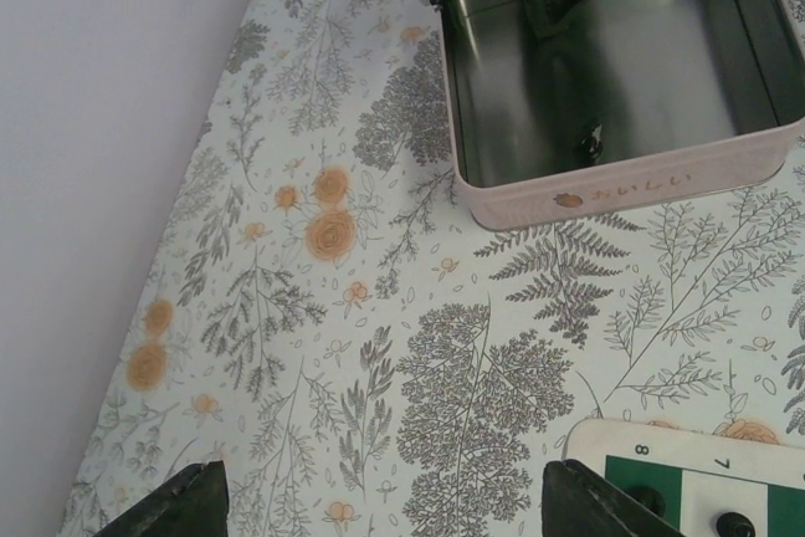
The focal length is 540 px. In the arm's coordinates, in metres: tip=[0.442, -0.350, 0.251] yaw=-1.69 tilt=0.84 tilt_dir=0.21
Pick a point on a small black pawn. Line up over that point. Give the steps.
Small black pawn: pixel (733, 527)
Where the gripper would land: (526, 492)
Error right in the picture ≈ 0.096 m
Error up in the picture ≈ -0.017 m
Picture right, in the arm's axes = (cos(yaw), sin(yaw)) = (cos(-1.69), sin(-1.69)) = (-0.119, -0.993)
Picture up, in the arm's axes = (-sin(yaw), cos(yaw)) = (0.993, -0.119)
Move = error right * picture right + error up * picture up = 0.096 * (-0.119, -0.993) + (-0.017) * (0.993, -0.119) = (-0.028, -0.093) m
Target = tip + move = (0.442, -0.350) + (-0.028, -0.093) = (0.414, -0.443) m
Distance to move = sqrt((-0.028)^2 + (-0.093)^2) = 0.097 m
Lined up before moving (within 0.02 m)? 0.097 >= 0.02, so no
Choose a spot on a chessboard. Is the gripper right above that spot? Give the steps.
Chessboard: pixel (785, 509)
Where the gripper would land: (526, 492)
Error right in the picture ≈ 0.122 m
Error up in the picture ≈ -0.009 m
Picture right, in the arm's axes = (cos(yaw), sin(yaw)) = (cos(-1.69), sin(-1.69)) = (-0.119, -0.993)
Picture up, in the arm's axes = (-sin(yaw), cos(yaw)) = (0.993, -0.119)
Move = error right * picture right + error up * picture up = 0.122 * (-0.119, -0.993) + (-0.009) * (0.993, -0.119) = (-0.023, -0.120) m
Target = tip + move = (0.442, -0.350) + (-0.023, -0.120) = (0.419, -0.470) m
Distance to move = sqrt((-0.023)^2 + (-0.120)^2) = 0.122 m
Lined up (within 0.02 m)? 0.122 >= 0.02, so no
